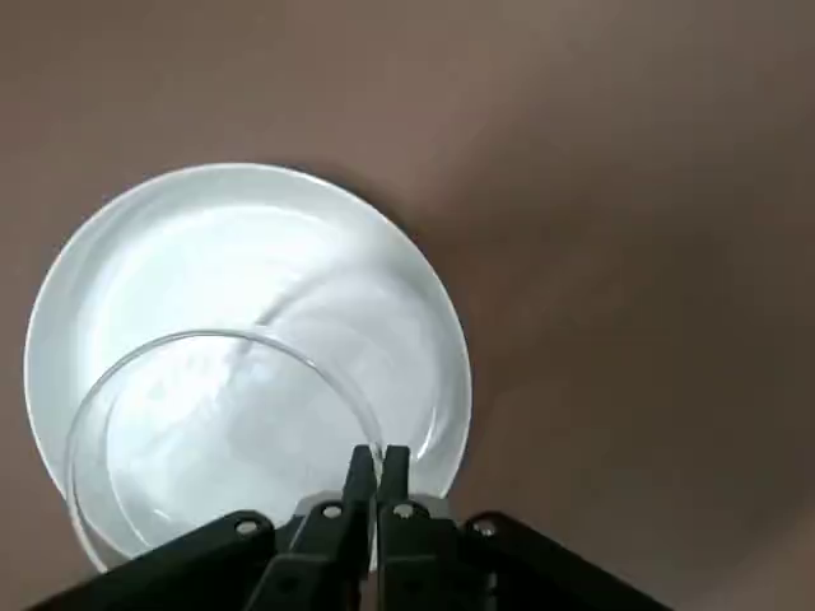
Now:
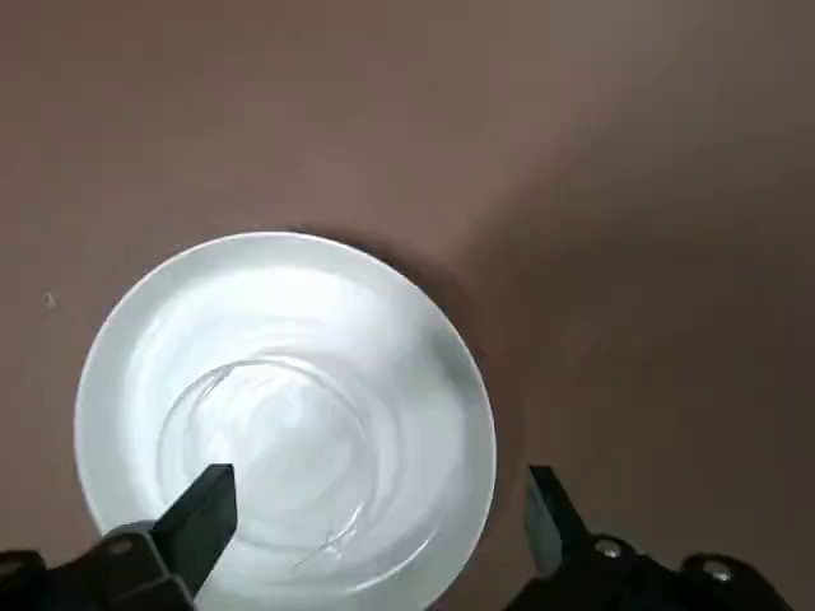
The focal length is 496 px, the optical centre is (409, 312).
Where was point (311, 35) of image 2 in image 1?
out of view
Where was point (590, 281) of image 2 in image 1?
[560, 218]
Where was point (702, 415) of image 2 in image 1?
[669, 348]
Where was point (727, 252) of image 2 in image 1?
[692, 186]
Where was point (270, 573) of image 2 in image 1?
hidden
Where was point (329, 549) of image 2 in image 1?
hidden
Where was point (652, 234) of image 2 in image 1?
[620, 169]
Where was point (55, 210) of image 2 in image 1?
out of view
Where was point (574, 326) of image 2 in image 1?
[546, 263]
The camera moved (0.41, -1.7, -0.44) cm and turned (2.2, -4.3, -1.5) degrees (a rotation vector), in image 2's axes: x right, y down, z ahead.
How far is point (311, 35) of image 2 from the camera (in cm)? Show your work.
In image 1: out of view, so can't triangulate
Depth ≈ 20.9 cm
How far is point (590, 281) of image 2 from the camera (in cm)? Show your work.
In image 1: (560, 218)
Lens distortion: small
With the camera's turn undone = (560, 218) rotated by (-2.2, 4.3, 1.5) degrees = (603, 240)
Disparity in y = 240 - 281 = -41 px
Pixels from centre = 240 - 312 = -72 px
Depth = (focal length · move down - pixels from centre · move ahead) / disparity = (496 · (-1.7) - (-72) · (-0.44)) / (-41) = (-843.2 - 31.68) / (-41) = -874.88 / (-41) = 21.3 cm
